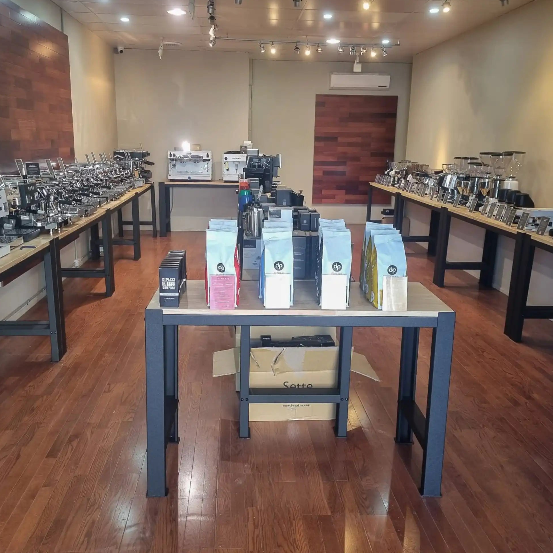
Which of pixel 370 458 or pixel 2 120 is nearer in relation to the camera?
pixel 370 458

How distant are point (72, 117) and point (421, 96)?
4931 mm

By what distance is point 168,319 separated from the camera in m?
2.08

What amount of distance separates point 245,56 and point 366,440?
22.8ft

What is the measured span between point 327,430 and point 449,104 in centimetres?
550

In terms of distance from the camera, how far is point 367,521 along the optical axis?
6.88ft

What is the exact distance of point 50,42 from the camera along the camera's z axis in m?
5.21

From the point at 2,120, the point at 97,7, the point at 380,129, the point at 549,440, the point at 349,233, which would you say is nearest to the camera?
the point at 349,233

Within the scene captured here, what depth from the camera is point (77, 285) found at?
531cm

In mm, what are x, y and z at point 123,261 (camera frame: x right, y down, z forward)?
(-1789, -174, 6406)

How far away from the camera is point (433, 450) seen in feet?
7.29

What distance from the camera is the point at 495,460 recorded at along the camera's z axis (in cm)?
254

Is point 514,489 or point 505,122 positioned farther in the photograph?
point 505,122

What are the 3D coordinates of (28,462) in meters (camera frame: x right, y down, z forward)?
(-1.09, 0.82, 2.41)

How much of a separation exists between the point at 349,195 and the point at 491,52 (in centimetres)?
384

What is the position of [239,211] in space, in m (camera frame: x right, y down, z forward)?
(-0.31, -0.54, 4.55)

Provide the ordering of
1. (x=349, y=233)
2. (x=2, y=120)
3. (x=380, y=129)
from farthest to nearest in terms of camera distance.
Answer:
1. (x=380, y=129)
2. (x=2, y=120)
3. (x=349, y=233)

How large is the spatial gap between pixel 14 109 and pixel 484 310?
4277 millimetres

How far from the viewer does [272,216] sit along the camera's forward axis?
9.41 ft

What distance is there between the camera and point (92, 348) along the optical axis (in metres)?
3.75

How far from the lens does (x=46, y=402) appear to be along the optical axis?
2.96 meters

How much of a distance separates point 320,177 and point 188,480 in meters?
7.46

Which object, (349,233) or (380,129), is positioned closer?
(349,233)
